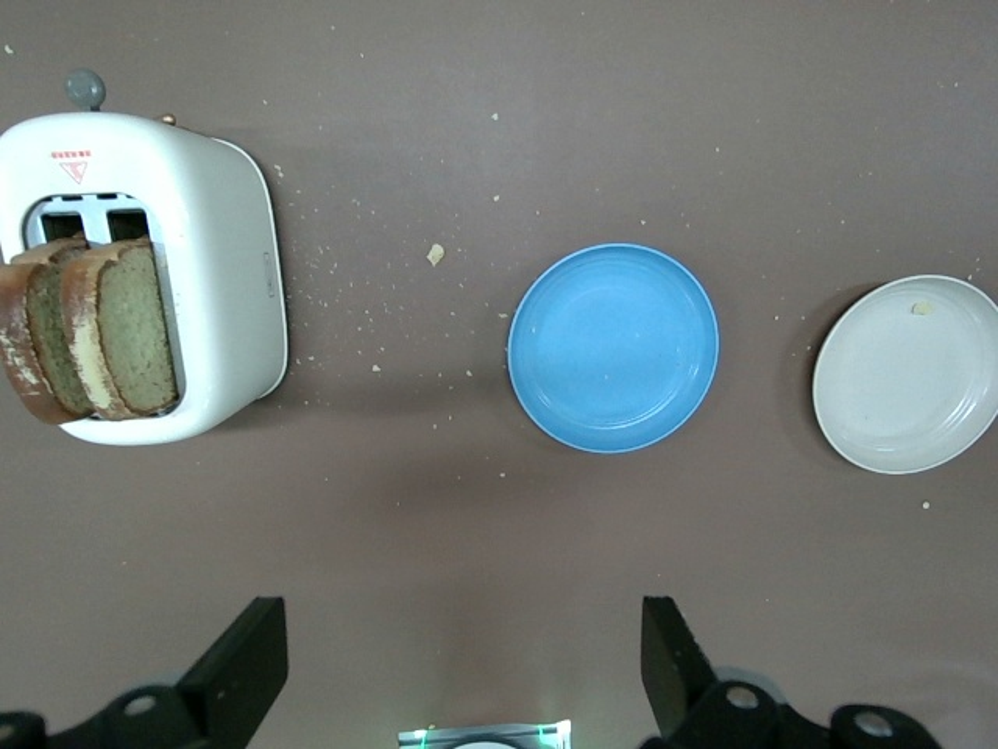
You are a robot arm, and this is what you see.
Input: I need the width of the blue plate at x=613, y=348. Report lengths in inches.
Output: 7.9 in.
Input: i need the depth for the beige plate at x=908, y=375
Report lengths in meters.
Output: 0.599 m.
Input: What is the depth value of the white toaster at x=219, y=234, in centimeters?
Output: 42.5 cm.
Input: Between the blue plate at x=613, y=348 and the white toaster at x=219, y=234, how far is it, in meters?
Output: 0.354 m.
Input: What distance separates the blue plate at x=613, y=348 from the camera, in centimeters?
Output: 58.5 cm.
